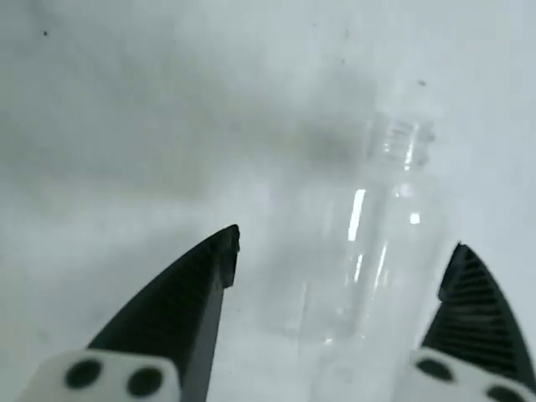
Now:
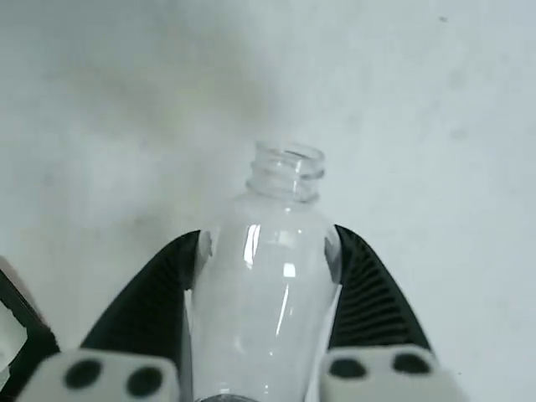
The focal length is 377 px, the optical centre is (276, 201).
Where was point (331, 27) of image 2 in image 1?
[309, 87]
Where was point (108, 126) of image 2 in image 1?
[48, 205]
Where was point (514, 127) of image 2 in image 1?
[491, 180]
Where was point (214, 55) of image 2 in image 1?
[180, 120]
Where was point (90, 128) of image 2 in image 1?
[25, 210]
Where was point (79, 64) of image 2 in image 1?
[9, 135]
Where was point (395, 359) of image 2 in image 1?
on the gripper
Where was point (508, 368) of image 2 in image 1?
out of view
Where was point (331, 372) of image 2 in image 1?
on the gripper
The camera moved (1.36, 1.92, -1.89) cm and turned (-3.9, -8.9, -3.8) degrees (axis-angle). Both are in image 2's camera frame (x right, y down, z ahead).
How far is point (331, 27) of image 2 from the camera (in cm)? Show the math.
In image 1: (309, 87)
Lens distortion: small
With the camera's turn undone = (309, 87) rotated by (3.9, 8.9, 3.8) degrees = (380, 59)
Parallax in x = 380 − 331 = 49 px
Pixels from centre = 380 − 276 = 104 px
Depth = (focal length × move right − pixels from centre × move ahead) / parallax = (377 × 1.36 − 104 × (-1.89)) / 49 = (512.72 − (-196.56)) / 49 = 709.28 / 49 = 14.5 cm
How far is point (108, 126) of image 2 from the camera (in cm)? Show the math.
In image 1: (48, 205)
Lens distortion: small
With the camera's turn undone = (48, 205) rotated by (3.9, 8.9, 3.8) degrees = (122, 168)
Parallax in y = 168 − 126 = 42 px
Pixels from centre = 168 − 201 = -33 px
Depth = (focal length × move down − pixels from centre × move ahead) / parallax = (377 × 1.92 − (-33) × (-1.89)) / 42 = (723.84 − 62.37) / 42 = 661.47 / 42 = 15.7 cm
